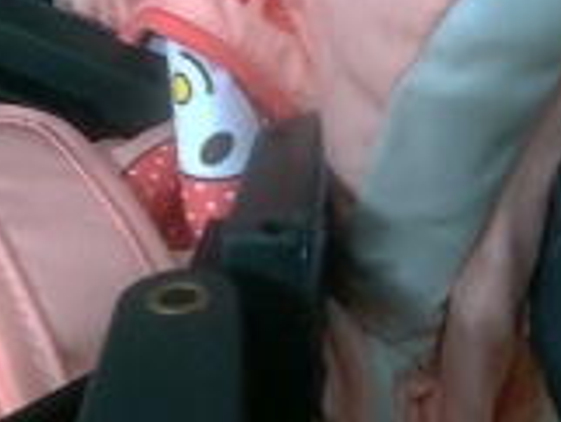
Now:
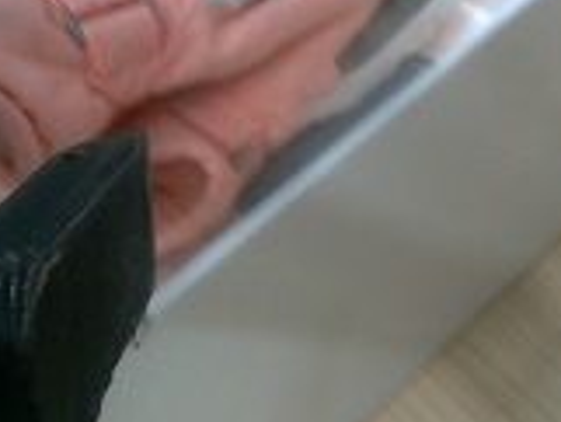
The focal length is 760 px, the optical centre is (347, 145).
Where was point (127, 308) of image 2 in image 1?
on the gripper
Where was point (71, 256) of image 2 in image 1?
on the gripper
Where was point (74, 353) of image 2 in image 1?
on the gripper
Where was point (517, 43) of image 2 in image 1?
out of view
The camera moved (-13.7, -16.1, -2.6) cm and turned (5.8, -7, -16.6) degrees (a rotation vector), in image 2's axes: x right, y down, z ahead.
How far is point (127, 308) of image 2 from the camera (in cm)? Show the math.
Match in image 1: it moves with the camera, so can't triangulate
Depth: about 8.9 cm
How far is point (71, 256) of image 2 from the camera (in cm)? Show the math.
Match in image 1: it moves with the camera, so can't triangulate
Depth: about 7.2 cm
